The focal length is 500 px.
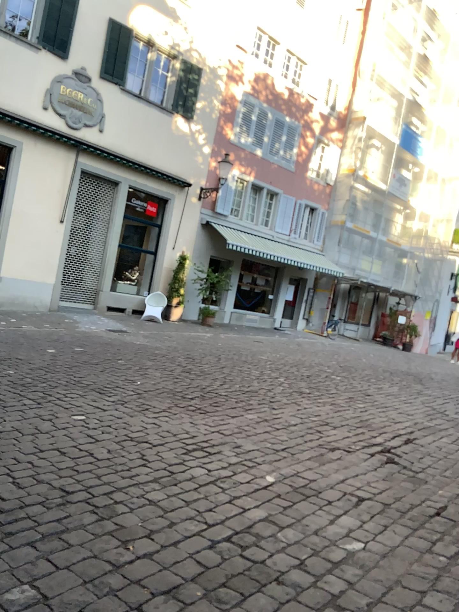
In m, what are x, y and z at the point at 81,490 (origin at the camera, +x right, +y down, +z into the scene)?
(-0.85, 1.10, 2.90)

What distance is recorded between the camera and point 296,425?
487cm

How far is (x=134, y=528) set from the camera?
2.51m

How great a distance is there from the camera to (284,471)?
3.56m

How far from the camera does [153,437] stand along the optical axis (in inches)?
159

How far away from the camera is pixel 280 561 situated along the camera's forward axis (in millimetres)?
2334

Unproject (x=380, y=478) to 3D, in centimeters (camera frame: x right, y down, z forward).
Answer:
(109, 129, 362)

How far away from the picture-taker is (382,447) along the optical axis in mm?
4461

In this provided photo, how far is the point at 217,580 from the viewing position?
84.3 inches

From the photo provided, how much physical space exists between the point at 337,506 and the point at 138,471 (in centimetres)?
128

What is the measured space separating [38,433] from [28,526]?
1518mm

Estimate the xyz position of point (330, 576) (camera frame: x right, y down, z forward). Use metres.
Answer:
(0.45, 1.24, 2.26)

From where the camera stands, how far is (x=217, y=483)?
3.22 m

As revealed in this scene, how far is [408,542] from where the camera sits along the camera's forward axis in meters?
2.64
